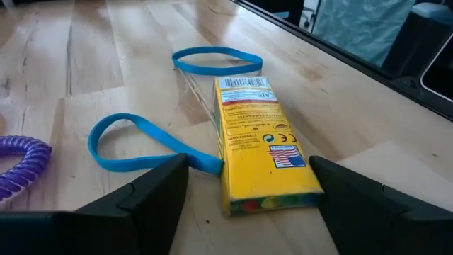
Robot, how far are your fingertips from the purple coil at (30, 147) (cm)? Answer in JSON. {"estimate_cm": 10.8}
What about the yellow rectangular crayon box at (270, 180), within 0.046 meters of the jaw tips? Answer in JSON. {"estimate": true}
